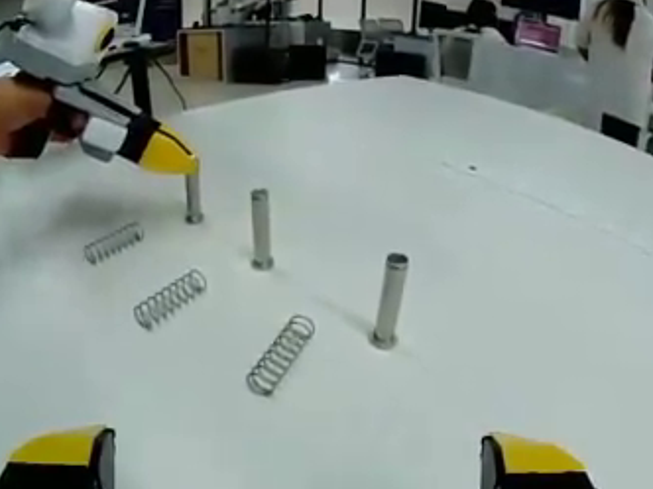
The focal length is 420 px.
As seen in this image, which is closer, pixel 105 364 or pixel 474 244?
pixel 105 364

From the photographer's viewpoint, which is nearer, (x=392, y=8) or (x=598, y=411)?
(x=598, y=411)

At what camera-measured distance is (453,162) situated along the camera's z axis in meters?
0.524

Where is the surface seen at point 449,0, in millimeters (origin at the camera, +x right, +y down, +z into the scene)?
(1808, -3451, 5010)

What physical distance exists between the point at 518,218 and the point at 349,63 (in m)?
5.497

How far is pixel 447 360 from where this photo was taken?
230mm

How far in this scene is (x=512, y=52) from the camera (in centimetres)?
111.0

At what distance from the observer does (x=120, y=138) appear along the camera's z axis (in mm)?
274

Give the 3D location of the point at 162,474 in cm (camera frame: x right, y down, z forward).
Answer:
(-7.2, 10.4, 15.6)

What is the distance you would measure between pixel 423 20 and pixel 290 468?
518.4 centimetres

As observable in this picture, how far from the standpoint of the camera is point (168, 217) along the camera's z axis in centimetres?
36.0

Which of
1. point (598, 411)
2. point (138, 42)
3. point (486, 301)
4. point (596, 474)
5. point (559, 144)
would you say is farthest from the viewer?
point (559, 144)

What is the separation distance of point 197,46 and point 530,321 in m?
5.010

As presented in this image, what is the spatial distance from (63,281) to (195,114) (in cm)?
48.9

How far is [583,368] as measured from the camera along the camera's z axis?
8.79 inches

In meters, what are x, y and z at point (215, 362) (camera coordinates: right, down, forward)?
(-0.061, 0.066, 0.219)

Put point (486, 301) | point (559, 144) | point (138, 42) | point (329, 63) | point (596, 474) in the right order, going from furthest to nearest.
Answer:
point (329, 63)
point (559, 144)
point (138, 42)
point (486, 301)
point (596, 474)

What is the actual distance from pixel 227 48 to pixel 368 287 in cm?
473.6

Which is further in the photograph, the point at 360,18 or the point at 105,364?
the point at 360,18

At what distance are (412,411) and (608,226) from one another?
364mm

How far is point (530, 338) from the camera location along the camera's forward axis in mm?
247

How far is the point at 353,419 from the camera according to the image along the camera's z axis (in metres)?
0.193

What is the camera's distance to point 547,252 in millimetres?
342
